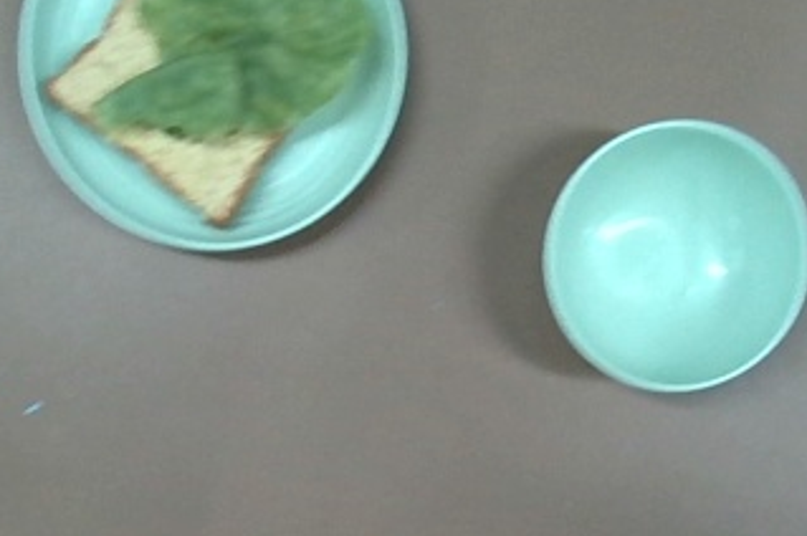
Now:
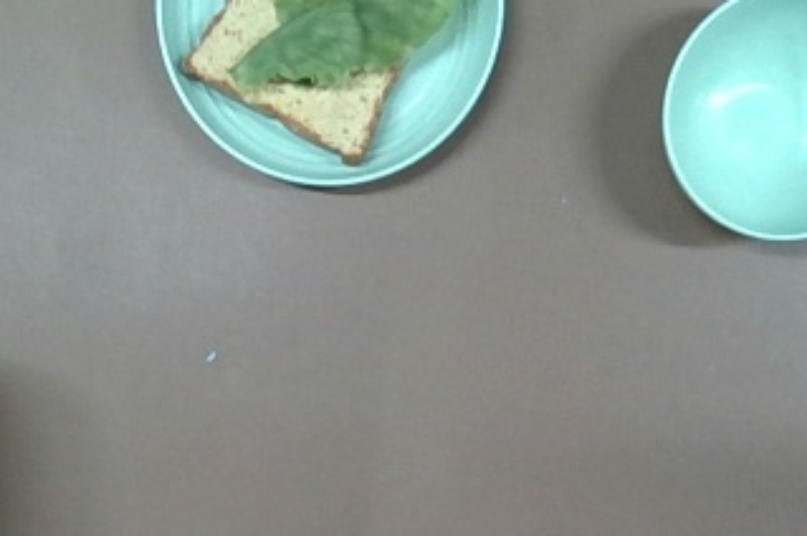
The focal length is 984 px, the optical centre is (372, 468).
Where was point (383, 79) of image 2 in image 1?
[261, 144]
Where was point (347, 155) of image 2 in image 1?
[212, 217]
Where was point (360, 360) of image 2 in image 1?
[195, 438]
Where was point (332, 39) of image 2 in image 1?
[209, 92]
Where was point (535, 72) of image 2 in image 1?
[426, 164]
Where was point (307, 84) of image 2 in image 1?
[177, 134]
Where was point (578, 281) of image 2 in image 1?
[440, 392]
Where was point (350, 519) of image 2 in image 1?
out of view
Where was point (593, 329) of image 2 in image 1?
[448, 446]
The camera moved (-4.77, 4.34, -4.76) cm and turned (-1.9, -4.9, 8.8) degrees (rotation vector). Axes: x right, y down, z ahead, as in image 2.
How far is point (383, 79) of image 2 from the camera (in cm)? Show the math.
Same point in image 1: (261, 144)
Lens distortion: small
Corrected for the turn = (261, 144) rotated by (1.9, 4.9, -8.8) degrees = (294, 125)
Parallax in x = 294 - 383 = -89 px
Pixels from centre = 294 - 372 = -78 px
Depth = (focal length * move right - pixels from centre * move ahead) / parallax = (984 * (-4.77) - (-78) * (-4.76)) / (-89) = (-4693.68 - 371.28) / (-89) = -5064.96 / (-89) = 56.9 cm
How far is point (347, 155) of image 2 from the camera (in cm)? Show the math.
Same point in image 1: (212, 217)
Lens distortion: small
Corrected for the turn = (212, 217) rotated by (1.9, 4.9, -8.8) degrees = (257, 206)
Parallax in x = 257 - 347 = -90 px
Pixels from centre = 257 - 372 = -115 px
Depth = (focal length * move right - pixels from centre * move ahead) / parallax = (984 * (-4.77) - (-115) * (-4.76)) / (-90) = (-4693.68 - 547.4) / (-90) = -5241.08 / (-90) = 58.2 cm
